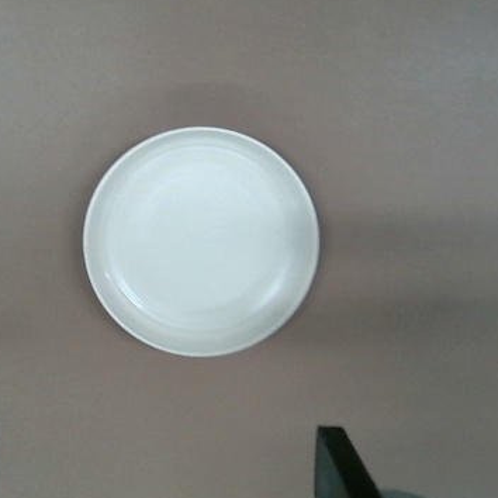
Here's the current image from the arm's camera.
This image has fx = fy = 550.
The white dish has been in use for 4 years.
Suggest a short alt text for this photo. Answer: A round white dish on a plain brownish-grey surface, seen from above.
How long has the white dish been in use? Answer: It has been in use for 4 years.
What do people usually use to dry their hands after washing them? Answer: A towel
Can you estimate how wide the beige plate at column 203, row 242 actually is, in mm? Answer: 200
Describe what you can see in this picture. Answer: A round, pale dish with a raised rim sits on a plain brownish-grey surface, and part of a dark, pointed object shows at the bottom edge.
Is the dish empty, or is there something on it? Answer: The dish is empty.
